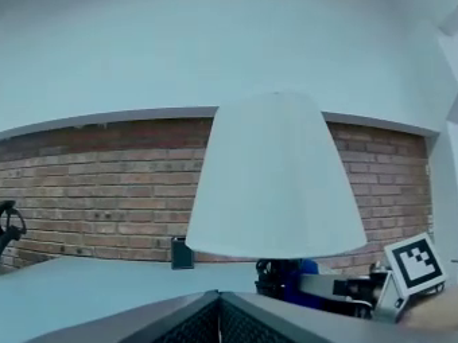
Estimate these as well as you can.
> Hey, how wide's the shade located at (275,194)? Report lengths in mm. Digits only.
158
